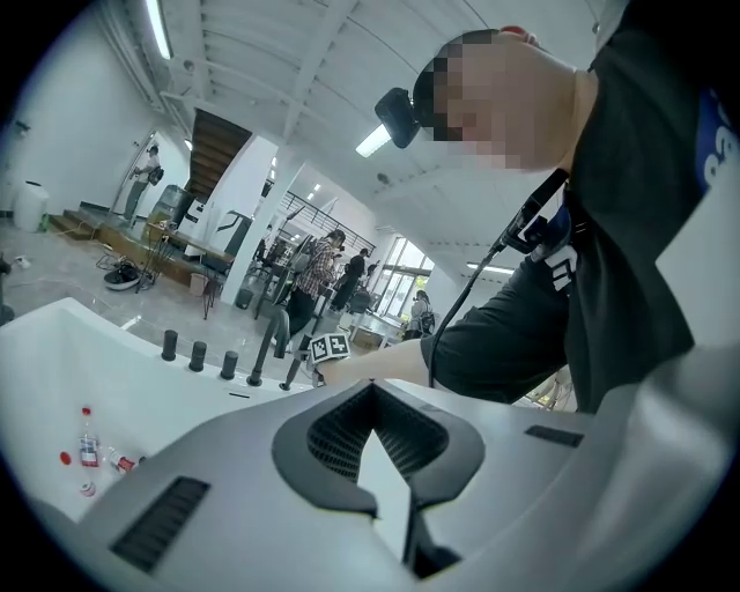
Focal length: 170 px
Estimate the distance from the camera to the spot at (461, 216). A rough figure will do.
Answer: 2.7 m
Does the camera see the spot at (223, 319) from a shorter distance than the spot at (414, 279)?
Answer: yes
What's the extra depth of the spot at (405, 283) beyond the spot at (491, 280)? A rough figure will do.
Answer: 1.1 m
Is the spot at (428, 191) nearer to the camera than the spot at (433, 176), or the other way round?
Answer: the spot at (433, 176)
Measure the spot at (223, 319) to the spot at (491, 280), straight line. A rough figure will do.
Answer: 5.8 m
